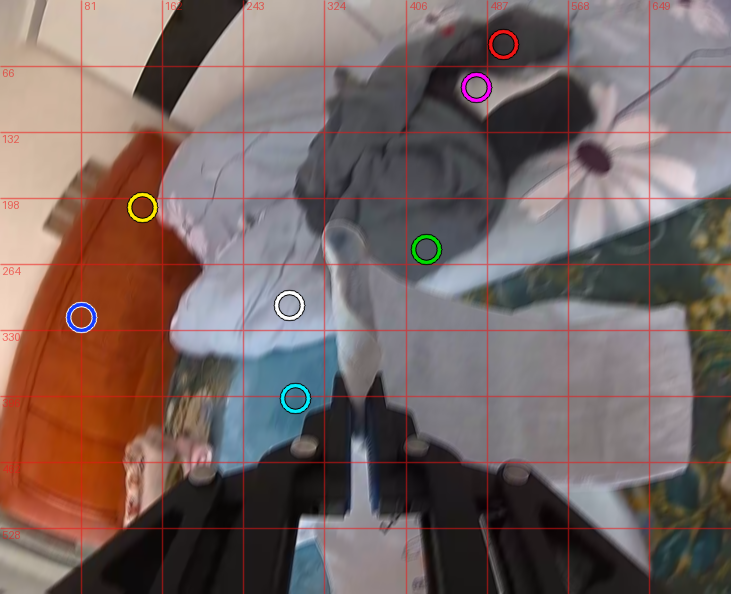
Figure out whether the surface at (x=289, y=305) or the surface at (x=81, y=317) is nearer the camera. the surface at (x=289, y=305)
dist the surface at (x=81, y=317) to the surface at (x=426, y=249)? roughly 1141 millimeters
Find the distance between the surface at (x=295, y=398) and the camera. roughly 478 millimeters
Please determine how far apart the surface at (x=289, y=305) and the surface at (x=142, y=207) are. roughly 1020 millimeters
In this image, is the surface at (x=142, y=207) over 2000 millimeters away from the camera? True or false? false
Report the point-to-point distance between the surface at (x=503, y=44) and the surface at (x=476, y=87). roughly 77 millimeters
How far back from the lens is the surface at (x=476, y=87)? roughly 278 millimeters
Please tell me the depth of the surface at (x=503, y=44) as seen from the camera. roughly 259 millimeters
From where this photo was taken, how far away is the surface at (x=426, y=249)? roughly 318 millimeters
